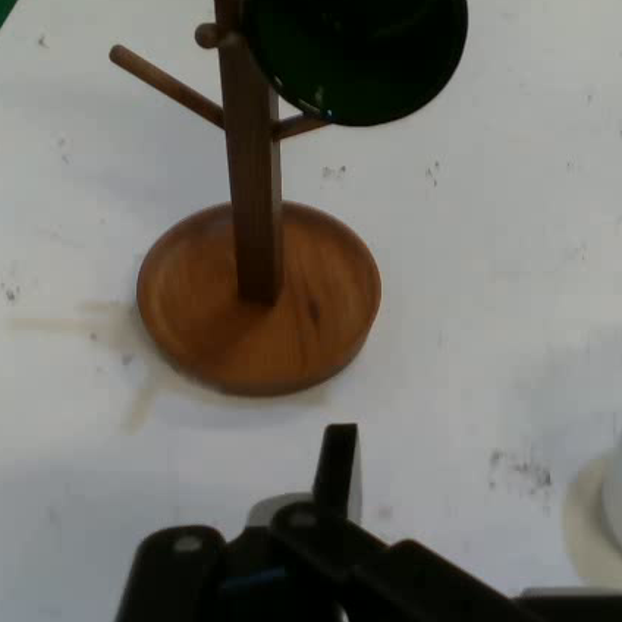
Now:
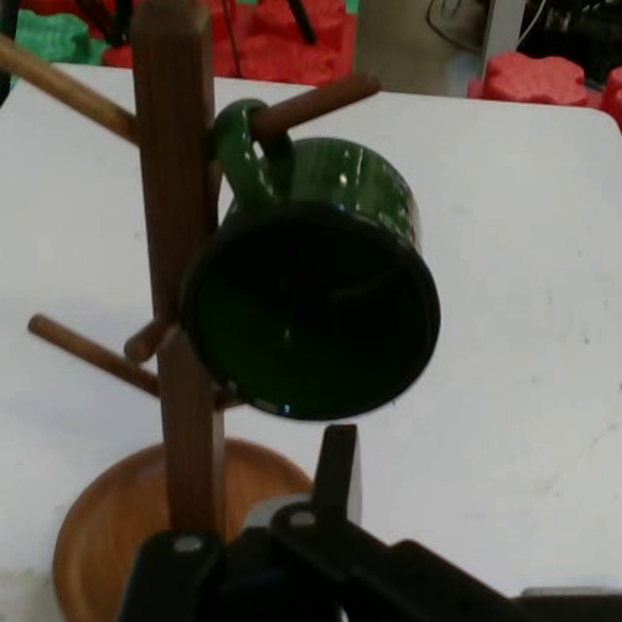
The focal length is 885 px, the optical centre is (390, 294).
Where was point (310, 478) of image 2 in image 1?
[357, 236]
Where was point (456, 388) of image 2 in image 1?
[494, 171]
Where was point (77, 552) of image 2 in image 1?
[156, 283]
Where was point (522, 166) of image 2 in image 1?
out of view
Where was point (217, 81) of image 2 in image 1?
out of view
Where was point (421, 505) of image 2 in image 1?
[457, 264]
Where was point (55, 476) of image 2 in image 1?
[133, 231]
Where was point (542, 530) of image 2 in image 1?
[566, 287]
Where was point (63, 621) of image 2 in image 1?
[146, 339]
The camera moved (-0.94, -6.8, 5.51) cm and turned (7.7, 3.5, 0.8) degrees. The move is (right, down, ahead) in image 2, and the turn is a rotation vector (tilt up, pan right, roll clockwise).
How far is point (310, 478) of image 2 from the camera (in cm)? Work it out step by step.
Same point in image 1: (357, 236)
Lens distortion: small
Without the rotation = (357, 236) rotated by (-7.7, -3.5, -0.8) degrees = (303, 356)
Shift in y = 356 - 478 = -122 px
Pixels from centre = 356 - 294 = 62 px
Depth = (focal length * move down - pixels from centre * move ahead) / shift = (885 * (-6.8) - 62 * 5.51) / (-122) = (-6018 - 341.62) / (-122) = -6359.62 / (-122) = 52.1 cm
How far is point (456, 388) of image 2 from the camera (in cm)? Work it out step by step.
Same point in image 1: (494, 171)
Lens distortion: small
Without the rotation = (494, 171) rotated by (-7.7, -3.5, -0.8) degrees = (438, 290)
Shift in y = 290 - 388 = -98 px
Pixels from centre = 290 - 294 = -4 px
Depth = (focal length * move down - pixels from centre * move ahead) / shift = (885 * (-6.8) - (-4) * 5.51) / (-98) = (-6018 - (-22.04)) / (-98) = -5995.96 / (-98) = 61.2 cm
